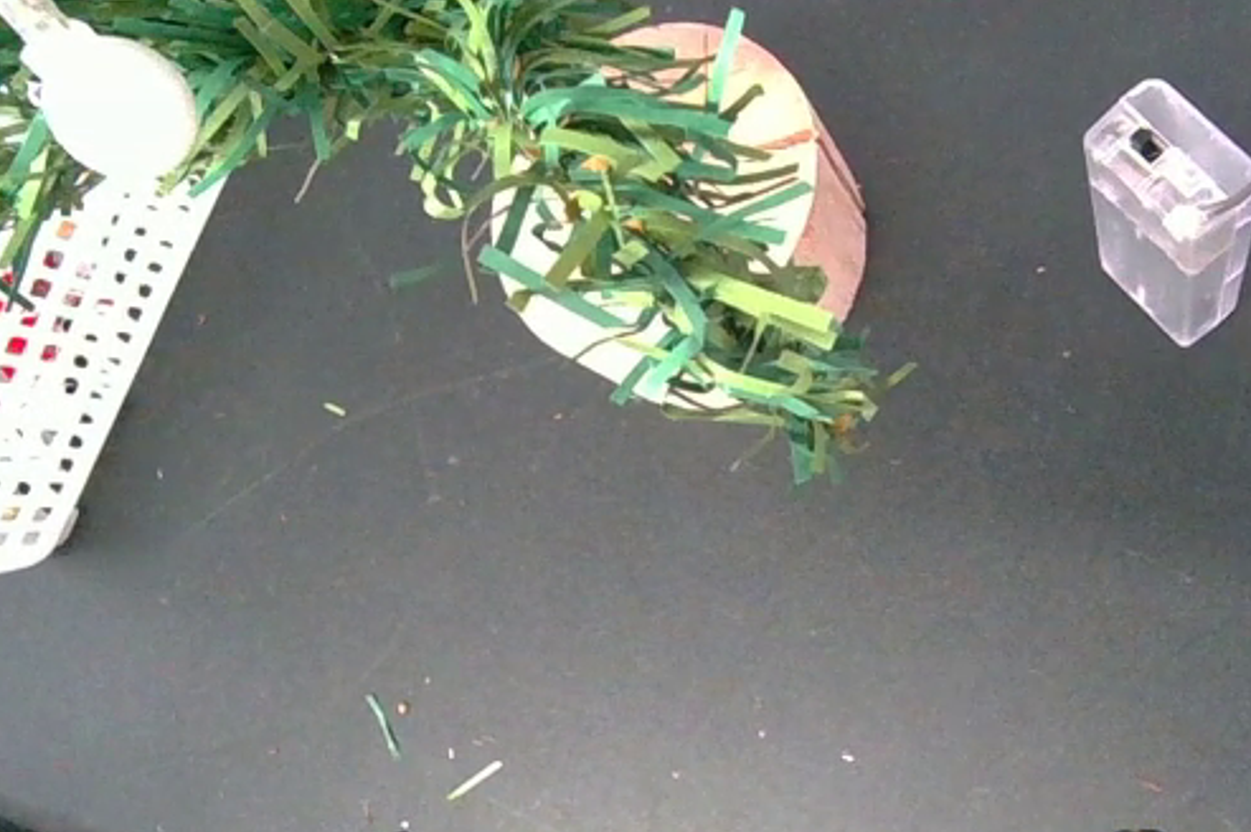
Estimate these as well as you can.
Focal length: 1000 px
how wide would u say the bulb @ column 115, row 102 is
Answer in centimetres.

1.5

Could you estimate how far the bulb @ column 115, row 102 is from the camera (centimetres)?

11.0

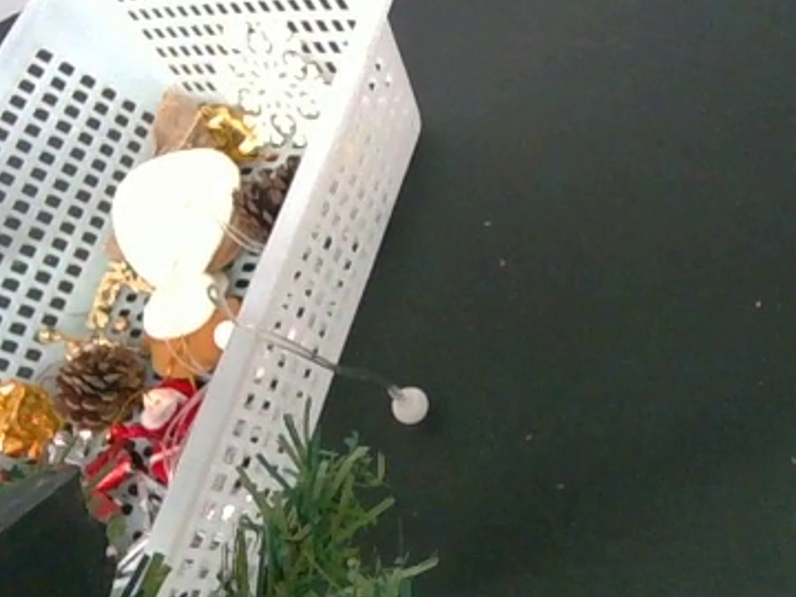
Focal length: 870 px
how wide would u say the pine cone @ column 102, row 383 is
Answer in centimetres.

4.4

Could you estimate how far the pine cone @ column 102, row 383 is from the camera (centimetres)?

43.4

